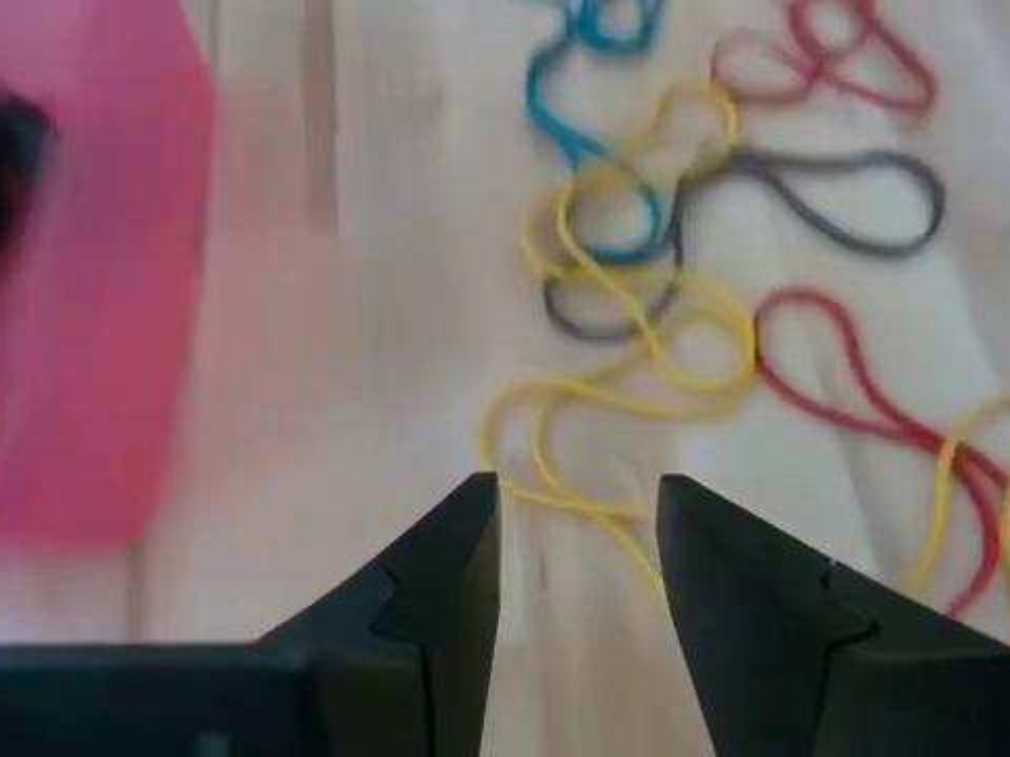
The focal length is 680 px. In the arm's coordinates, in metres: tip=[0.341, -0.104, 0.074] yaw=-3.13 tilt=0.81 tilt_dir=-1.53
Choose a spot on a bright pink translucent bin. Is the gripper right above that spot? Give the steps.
Bright pink translucent bin: at (53, 343)
Going straight down, the gripper lands at: (569, 581)
Offset right in the picture ≈ -0.151 m
Offset up in the picture ≈ 0.069 m
Picture right, in the arm's axes = (cos(yaw), sin(yaw)) = (cos(-3.13), sin(-3.13)) = (-1.000, -0.012)
Picture up, in the arm's axes = (-sin(yaw), cos(yaw)) = (0.012, -1.000)
Move = offset right · picture right + offset up · picture up = -0.151 · (-1.000, -0.012) + 0.069 · (0.012, -1.000) = (0.152, -0.067) m
Goal = tip + move = (0.341, -0.104) + (0.152, -0.067) = (0.493, -0.171) m
Length of the move = √(0.152² + (-0.067)²) = 0.166 m
Lined up (within 0.02 m)? 0.166 ≥ 0.02, so no
